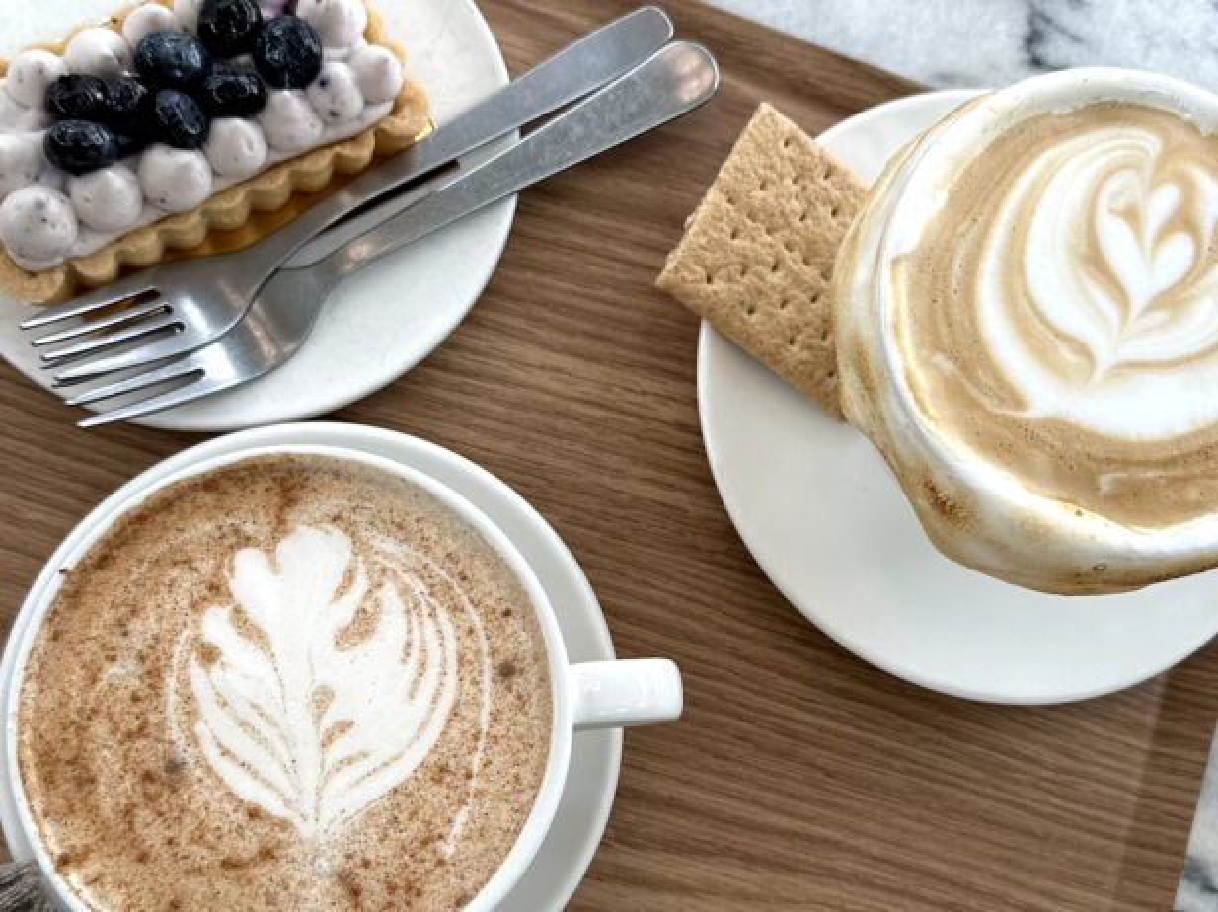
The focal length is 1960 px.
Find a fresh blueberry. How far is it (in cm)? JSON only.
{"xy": [172, 60], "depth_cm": 45.1}
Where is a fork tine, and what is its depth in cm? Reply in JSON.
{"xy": [133, 358], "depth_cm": 46.9}
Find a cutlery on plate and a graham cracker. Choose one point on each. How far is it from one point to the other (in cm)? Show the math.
Cutlery on plate: at (419, 220), depth ≈ 47.7 cm
Graham cracker: at (770, 253), depth ≈ 46.5 cm
Offset across the image ≈ 8.5 cm
Depth offset = 47.7 - 46.5 = 1.2 cm
Straight-line distance = √(offset across the image² + depth offset²) = √(8.5² + 1.2²) = 8.6 cm
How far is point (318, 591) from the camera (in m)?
0.423
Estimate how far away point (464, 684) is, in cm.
42.2
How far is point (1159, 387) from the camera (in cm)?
41.9
